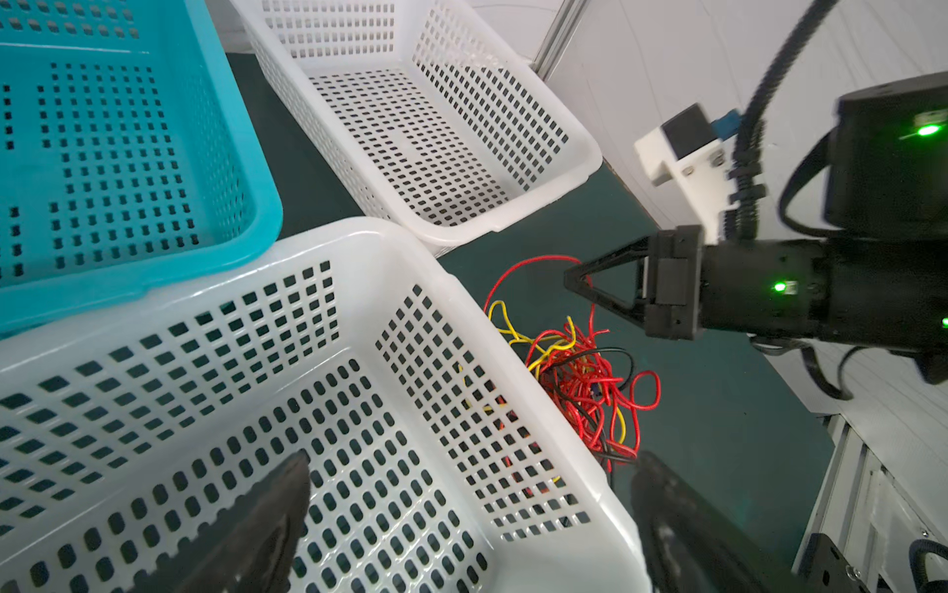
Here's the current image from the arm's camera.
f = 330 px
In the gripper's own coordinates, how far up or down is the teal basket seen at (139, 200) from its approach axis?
Up: 2.5 centimetres.
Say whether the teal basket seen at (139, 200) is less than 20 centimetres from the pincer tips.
No.
